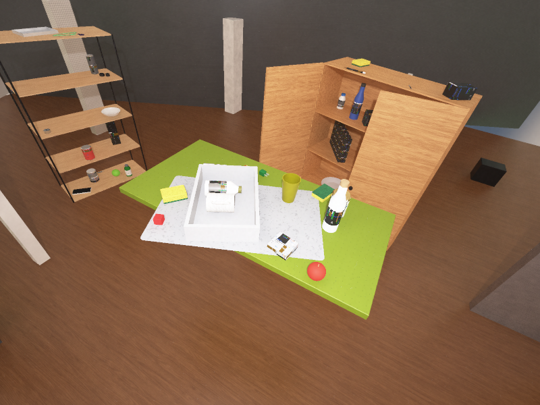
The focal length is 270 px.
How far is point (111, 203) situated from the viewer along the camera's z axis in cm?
234.9

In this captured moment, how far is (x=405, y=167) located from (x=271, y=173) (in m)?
0.84

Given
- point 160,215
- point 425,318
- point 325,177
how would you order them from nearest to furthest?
point 160,215
point 425,318
point 325,177

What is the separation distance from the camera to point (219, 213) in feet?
3.54

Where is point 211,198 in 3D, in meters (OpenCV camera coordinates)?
(-0.225, -0.017, 1.035)

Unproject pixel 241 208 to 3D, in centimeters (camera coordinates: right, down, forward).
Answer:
(-11.6, 2.4, 111.4)

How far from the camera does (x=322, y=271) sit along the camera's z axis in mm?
860

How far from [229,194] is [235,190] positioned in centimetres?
7.5

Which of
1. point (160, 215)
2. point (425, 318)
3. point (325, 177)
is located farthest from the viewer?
point (325, 177)

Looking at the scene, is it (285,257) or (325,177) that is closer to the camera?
(285,257)

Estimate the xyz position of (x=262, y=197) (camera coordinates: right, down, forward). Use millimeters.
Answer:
(-34, -22, 1182)

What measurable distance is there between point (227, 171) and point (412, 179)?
1126mm

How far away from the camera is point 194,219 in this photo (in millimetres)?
1035

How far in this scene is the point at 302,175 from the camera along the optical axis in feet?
7.52

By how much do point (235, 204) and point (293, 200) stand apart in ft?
0.82

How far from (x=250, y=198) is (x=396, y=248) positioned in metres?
1.64

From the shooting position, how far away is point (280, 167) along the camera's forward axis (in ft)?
6.83

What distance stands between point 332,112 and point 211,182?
1194 mm

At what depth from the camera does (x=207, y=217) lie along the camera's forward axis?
105.6cm

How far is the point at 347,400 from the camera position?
4.669 ft

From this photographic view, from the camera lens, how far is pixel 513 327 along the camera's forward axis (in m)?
1.79

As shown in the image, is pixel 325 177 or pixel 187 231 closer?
pixel 187 231
